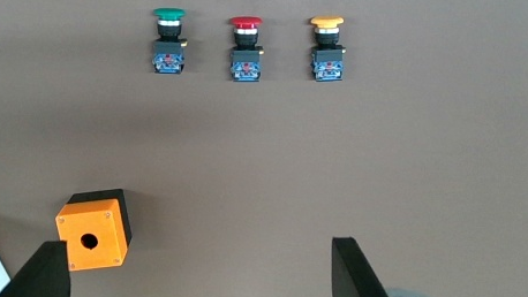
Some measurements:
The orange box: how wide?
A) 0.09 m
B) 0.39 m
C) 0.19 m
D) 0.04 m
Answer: A
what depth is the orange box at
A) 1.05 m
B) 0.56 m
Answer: B
